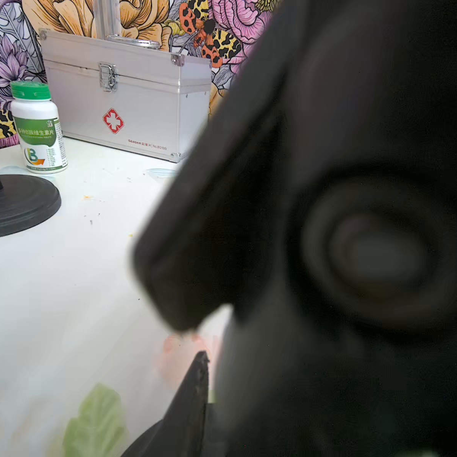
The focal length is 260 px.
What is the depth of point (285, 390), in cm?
4.2
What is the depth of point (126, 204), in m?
0.334
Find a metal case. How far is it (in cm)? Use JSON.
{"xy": [130, 92], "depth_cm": 43.8}
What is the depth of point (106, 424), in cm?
14.0
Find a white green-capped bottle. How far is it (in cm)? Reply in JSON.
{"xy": [33, 110], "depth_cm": 33.3}
